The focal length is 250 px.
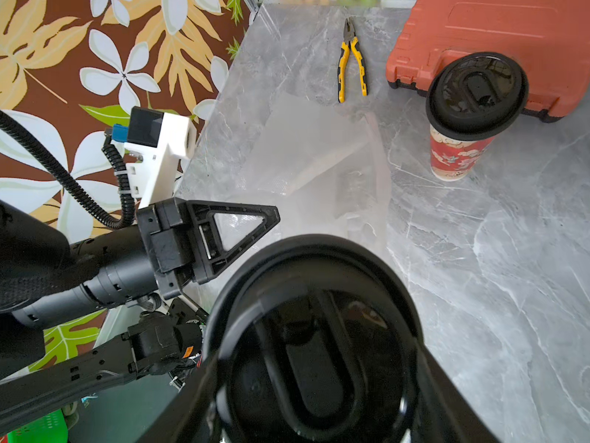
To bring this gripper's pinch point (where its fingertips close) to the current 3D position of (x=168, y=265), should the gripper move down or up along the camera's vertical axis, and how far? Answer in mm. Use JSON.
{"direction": "up", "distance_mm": 21}

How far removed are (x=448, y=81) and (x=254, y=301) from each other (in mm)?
290

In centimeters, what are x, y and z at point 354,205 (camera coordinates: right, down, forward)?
(11.2, -2.8, 45.4)

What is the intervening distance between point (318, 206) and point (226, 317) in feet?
1.32

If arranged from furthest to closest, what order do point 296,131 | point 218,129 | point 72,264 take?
point 218,129 → point 296,131 → point 72,264

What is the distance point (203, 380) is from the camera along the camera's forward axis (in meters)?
0.08

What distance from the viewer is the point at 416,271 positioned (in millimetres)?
391

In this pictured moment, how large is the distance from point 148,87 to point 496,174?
70.5 centimetres

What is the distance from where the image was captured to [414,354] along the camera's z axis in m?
0.08

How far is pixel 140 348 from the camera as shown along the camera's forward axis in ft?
1.34

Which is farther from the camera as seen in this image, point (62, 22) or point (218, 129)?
point (218, 129)

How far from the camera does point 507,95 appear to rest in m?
0.22

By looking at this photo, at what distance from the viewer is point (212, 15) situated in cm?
63.4

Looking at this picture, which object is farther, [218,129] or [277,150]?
[218,129]

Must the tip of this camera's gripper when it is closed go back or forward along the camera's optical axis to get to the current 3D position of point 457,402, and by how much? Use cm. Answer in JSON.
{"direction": "back", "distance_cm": 2.9}

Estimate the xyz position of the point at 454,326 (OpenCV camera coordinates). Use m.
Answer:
(0.236, 0.144, 0.357)

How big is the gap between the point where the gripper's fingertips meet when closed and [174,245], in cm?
13.3

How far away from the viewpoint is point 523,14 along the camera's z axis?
1.124 feet

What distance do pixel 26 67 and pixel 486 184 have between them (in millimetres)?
755

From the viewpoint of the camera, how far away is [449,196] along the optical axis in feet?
1.28

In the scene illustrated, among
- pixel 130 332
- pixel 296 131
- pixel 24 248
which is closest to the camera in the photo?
pixel 24 248

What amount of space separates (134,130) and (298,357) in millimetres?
214

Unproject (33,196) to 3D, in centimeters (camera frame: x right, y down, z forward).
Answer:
(-48.6, -4.3, 48.5)

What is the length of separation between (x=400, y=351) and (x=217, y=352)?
0.06m

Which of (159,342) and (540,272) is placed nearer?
(540,272)

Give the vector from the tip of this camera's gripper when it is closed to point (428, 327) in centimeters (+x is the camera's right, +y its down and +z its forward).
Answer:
(20.0, 10.0, 27.5)

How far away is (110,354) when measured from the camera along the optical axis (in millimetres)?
387
